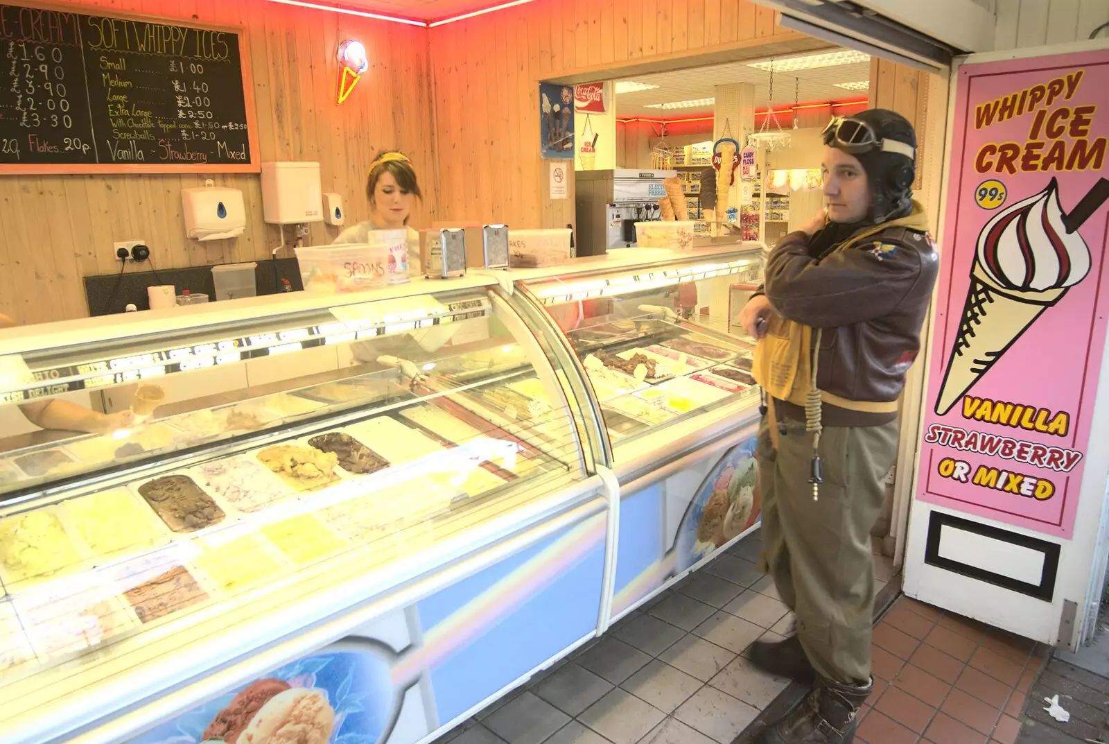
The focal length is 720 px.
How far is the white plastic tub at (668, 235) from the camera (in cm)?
387.3
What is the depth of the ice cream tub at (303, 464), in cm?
251.4
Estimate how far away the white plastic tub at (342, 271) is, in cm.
257.6
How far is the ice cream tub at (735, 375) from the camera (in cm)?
384.4
